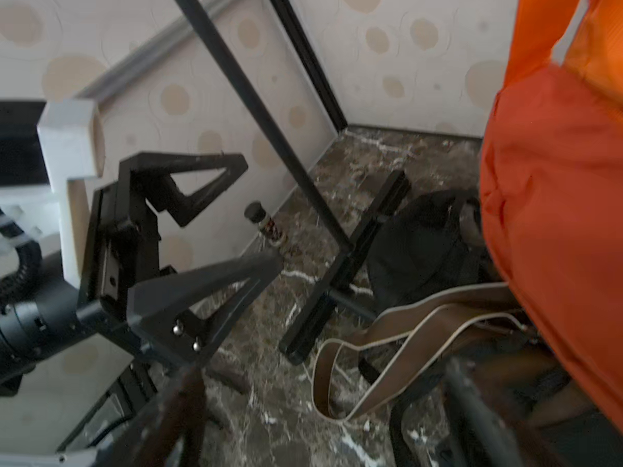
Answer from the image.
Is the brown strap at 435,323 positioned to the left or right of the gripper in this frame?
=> That's right.
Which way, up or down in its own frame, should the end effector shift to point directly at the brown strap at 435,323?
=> It's down.
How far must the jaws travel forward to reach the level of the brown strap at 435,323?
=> 24.1 centimeters more.
